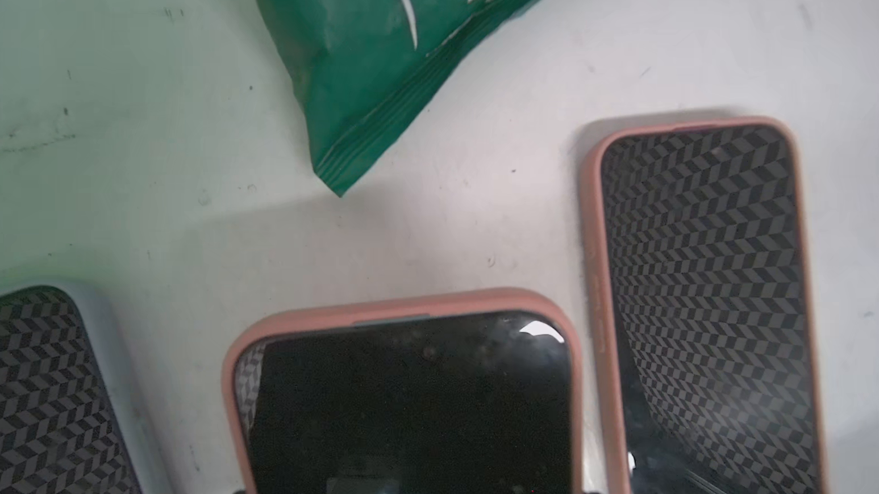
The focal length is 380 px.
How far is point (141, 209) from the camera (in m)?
0.124
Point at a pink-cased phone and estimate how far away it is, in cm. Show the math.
Pixel: (663, 321)
Edges: (595, 367), (815, 347)
Size in pixels = sqrt((815 - 595)^2 + (367 - 347)^2) = 221 px
True size: about 7.5 cm
Depth = focal length * true size / size in pixels = 380 * 7.5 / 221 = 12.9 cm
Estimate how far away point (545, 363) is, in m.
0.073
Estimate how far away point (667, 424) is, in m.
0.128
